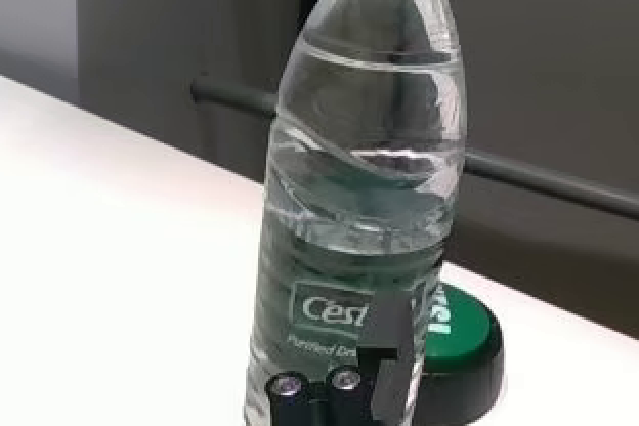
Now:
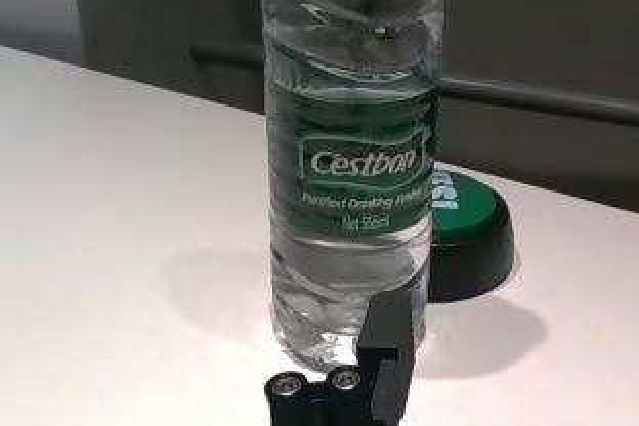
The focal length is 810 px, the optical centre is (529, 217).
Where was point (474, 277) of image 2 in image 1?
[460, 405]
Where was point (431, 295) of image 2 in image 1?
[415, 423]
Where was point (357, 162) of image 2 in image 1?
[352, 311]
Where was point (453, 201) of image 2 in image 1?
[446, 324]
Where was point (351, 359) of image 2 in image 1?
out of view
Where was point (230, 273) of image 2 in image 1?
[201, 373]
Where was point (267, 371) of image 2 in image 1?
out of view
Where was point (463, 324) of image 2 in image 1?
out of view
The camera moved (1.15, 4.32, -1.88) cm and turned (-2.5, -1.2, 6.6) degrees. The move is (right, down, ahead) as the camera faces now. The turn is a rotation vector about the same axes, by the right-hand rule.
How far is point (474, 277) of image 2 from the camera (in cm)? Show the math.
In image 1: (460, 405)
Lens distortion: small
Corrected for the turn = (460, 405) rotated by (2.5, 1.2, -6.6) degrees = (497, 374)
Shift in y = 374 - 277 = 97 px
Pixels from centre = 374 - 217 = 157 px
Depth = (focal length * move down - pixels from centre * move ahead) / shift = (810 * 4.32 - 157 * (-1.88)) / 97 = (3499.2 - (-295.16)) / 97 = 3794.36 / 97 = 39.1 cm
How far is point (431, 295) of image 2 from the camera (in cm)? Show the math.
In image 1: (415, 423)
Lens distortion: small
Corrected for the turn = (415, 423) rotated by (2.5, 1.2, -6.6) degrees = (455, 396)
Shift in y = 396 - 295 = 101 px
Pixels from centre = 396 - 217 = 179 px
Depth = (focal length * move down - pixels from centre * move ahead) / shift = (810 * 4.32 - 179 * (-1.88)) / 101 = (3499.2 - (-336.52)) / 101 = 3835.72 / 101 = 38.0 cm
